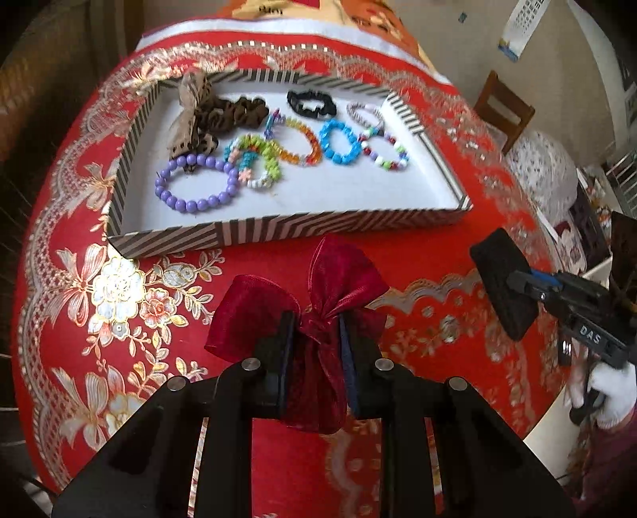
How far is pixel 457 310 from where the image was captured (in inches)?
8.26

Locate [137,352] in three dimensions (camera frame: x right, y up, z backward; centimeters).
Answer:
(-12.2, -6.3, -12.8)

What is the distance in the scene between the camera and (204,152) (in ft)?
0.626

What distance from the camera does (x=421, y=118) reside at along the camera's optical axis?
35.6 cm

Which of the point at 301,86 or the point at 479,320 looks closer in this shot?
the point at 479,320

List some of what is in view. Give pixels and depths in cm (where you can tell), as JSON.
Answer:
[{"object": "purple bead bracelet", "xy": [195, 183]}, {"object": "tray floor", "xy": [339, 191], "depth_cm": 22.3}, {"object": "black scrunchie", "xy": [311, 104], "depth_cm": 27.2}, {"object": "blue bead bracelet", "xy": [339, 142]}, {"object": "wooden chair", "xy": [504, 110]}, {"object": "leopard-print scrunchie", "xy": [223, 116], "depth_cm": 20.3}]

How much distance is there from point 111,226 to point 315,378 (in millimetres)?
155

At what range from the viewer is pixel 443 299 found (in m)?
0.210

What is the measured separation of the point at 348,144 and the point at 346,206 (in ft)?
0.304

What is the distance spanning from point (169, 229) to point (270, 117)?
6.20 inches

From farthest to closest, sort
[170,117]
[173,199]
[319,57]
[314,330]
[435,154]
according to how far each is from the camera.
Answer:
[319,57] → [435,154] → [170,117] → [173,199] → [314,330]

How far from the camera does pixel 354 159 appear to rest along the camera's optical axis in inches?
9.54

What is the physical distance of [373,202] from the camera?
23.0 centimetres

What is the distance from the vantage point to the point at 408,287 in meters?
0.204

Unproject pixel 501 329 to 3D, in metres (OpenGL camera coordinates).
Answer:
(0.219, -0.080, -0.220)

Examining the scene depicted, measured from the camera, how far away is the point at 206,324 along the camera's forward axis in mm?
151

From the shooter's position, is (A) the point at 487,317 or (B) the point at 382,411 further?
(A) the point at 487,317

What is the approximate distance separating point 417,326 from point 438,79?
60.1 cm
